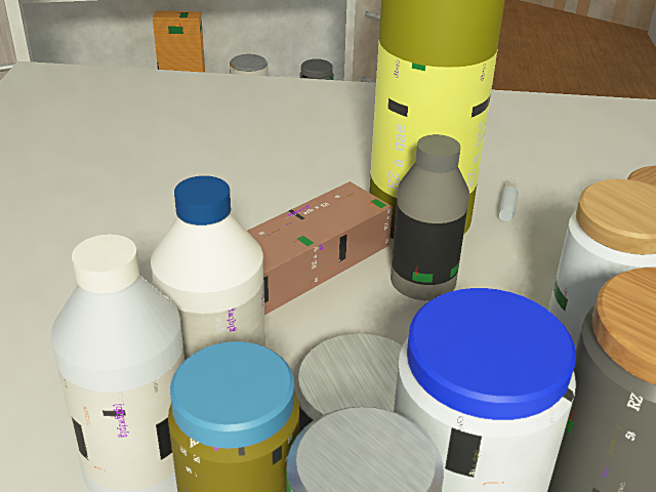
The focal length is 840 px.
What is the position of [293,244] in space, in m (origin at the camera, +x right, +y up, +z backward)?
(-0.025, 0.001, -0.611)

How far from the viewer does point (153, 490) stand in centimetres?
47.1

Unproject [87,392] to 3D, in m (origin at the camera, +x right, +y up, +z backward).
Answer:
(-0.119, -0.072, -0.423)

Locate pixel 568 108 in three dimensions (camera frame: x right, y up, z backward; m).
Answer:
(0.254, 0.146, -0.883)

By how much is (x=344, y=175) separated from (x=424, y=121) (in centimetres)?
16.1

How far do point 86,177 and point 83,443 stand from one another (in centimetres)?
34.8

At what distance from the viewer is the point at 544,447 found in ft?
1.259

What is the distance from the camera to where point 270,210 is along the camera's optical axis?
0.715 meters

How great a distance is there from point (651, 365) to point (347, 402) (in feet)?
0.619

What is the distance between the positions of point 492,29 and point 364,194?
6.36 inches

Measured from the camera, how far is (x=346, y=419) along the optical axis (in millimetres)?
369

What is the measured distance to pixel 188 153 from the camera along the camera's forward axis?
78.8 centimetres

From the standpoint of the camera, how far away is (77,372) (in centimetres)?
41.7

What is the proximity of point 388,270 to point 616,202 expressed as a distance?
0.661ft

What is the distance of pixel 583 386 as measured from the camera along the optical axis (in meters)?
0.400

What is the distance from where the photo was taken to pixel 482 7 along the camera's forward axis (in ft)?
1.864

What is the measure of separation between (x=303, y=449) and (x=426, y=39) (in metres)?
0.328

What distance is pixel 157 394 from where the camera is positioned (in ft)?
1.423
